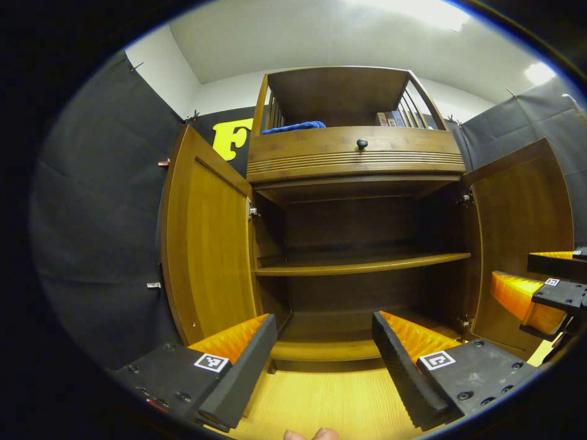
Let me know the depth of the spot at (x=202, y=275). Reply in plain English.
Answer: 0.218 m from the camera.
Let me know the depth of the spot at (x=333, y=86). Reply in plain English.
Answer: 0.633 m from the camera.
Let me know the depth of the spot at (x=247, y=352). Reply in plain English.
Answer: 0.087 m from the camera.
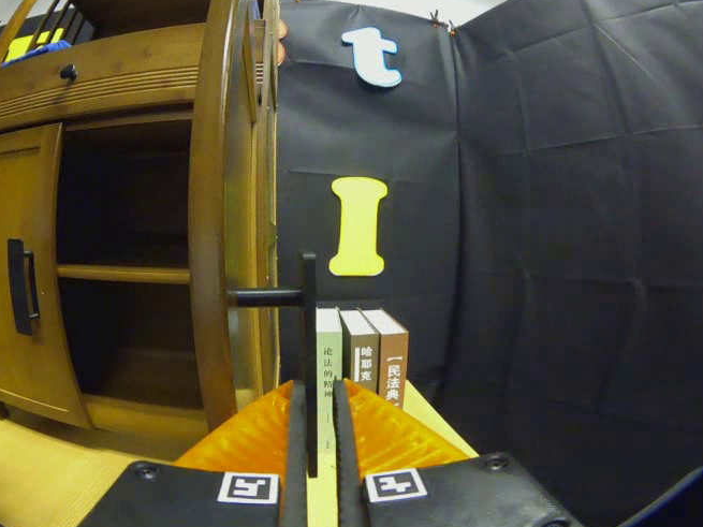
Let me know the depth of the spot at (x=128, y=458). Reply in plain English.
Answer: 0.415 m from the camera.
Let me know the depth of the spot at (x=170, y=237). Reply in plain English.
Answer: 0.660 m from the camera.
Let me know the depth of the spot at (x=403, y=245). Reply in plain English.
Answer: 1.096 m from the camera.
